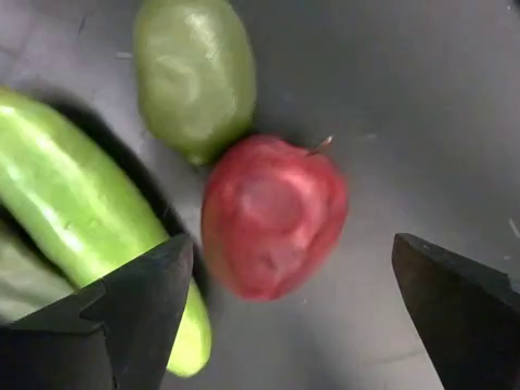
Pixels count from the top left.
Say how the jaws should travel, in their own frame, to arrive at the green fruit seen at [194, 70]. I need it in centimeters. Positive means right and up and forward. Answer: -4.1, 5.1, 6.0
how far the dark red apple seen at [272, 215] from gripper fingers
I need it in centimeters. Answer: 4.4
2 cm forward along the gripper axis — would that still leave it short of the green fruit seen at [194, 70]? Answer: yep
